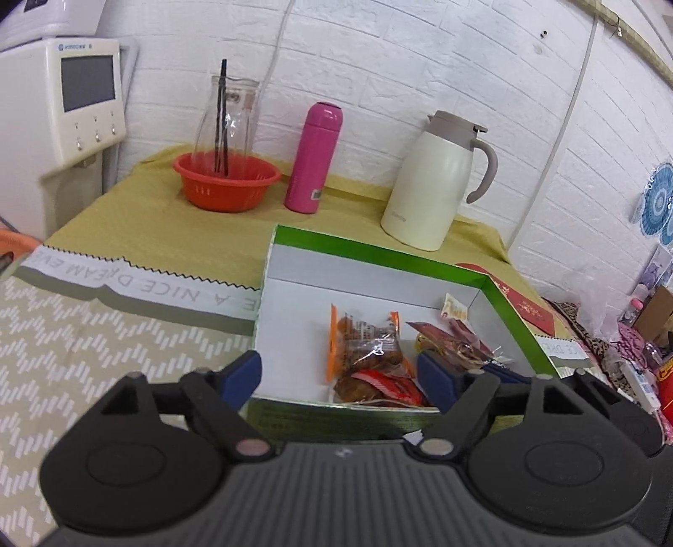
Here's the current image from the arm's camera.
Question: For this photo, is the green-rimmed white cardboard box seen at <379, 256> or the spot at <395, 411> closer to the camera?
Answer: spot at <395, 411>

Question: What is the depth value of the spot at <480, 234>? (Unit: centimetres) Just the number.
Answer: 68.8

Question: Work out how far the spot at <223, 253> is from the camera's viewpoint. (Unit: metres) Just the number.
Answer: 0.365

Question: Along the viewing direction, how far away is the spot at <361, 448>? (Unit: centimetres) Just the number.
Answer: 5.9

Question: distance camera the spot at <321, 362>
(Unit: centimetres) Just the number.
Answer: 27.4

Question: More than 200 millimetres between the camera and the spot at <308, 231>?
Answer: yes

